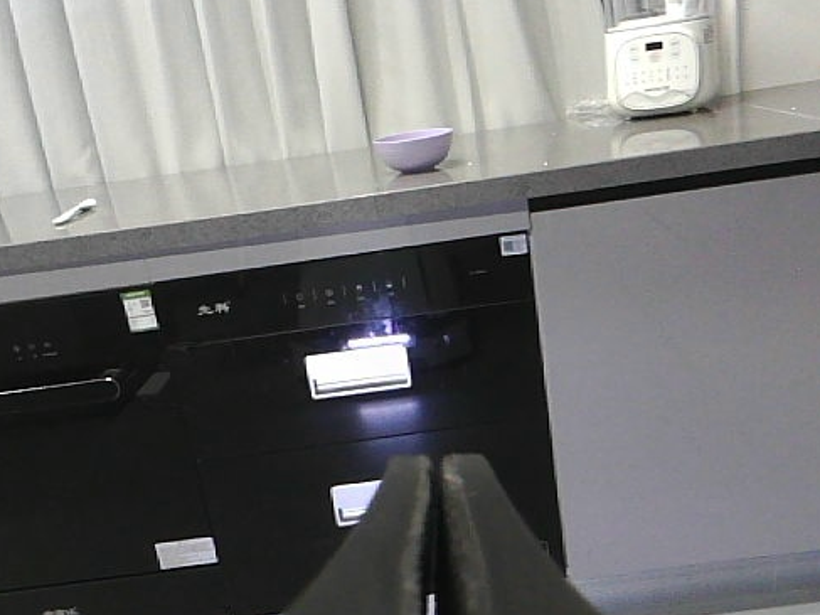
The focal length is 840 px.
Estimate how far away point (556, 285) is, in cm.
128.2
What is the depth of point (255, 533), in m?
1.426
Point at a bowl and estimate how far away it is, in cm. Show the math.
Pixel: (411, 150)
Endpoints: (381, 156), (449, 146)
Apparent size = √((449 - 381)² + (156 - 146)²) = 69 px
True size ≈ 11.0 cm
Depth = focal length · true size / apparent size = 840 · 11.0 / 69 = 133.9 cm
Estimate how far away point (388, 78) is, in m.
1.812
